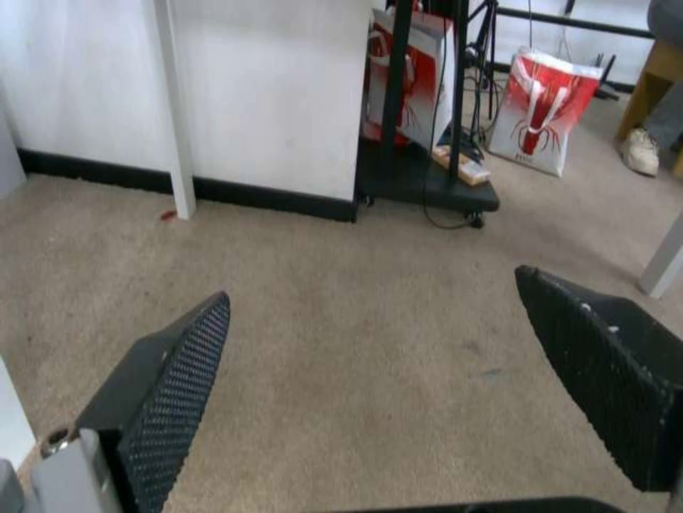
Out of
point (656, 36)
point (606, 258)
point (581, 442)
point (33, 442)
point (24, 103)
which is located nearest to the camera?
point (33, 442)

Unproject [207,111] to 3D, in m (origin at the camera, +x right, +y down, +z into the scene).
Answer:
(-0.338, -0.281, 0.845)

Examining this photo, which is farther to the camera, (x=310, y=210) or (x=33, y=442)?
(x=310, y=210)

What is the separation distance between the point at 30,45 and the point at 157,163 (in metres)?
0.324

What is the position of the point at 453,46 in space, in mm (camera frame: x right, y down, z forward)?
(302, -452, 955)

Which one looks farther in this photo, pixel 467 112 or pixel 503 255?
pixel 467 112

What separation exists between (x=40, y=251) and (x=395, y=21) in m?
0.901

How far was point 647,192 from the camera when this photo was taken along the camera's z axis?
4.593 ft

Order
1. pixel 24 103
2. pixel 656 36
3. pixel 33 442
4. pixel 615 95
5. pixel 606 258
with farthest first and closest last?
1. pixel 615 95
2. pixel 656 36
3. pixel 606 258
4. pixel 24 103
5. pixel 33 442

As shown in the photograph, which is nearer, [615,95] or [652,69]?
[652,69]

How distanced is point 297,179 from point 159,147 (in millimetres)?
367

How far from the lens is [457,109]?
0.942 m

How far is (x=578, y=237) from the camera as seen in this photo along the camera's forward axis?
1.071 metres

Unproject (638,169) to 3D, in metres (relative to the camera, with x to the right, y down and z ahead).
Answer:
(1.295, -0.315, 1.520)

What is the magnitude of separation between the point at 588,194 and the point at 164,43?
143.1 cm

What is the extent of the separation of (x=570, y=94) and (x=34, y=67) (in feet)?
5.351

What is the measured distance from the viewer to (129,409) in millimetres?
74

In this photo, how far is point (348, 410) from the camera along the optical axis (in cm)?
57.1

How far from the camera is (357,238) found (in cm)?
91.2

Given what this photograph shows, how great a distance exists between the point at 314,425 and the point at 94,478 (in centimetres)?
50.4

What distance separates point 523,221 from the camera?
3.576 feet

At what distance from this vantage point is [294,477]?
48.3cm

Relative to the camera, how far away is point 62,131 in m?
0.887
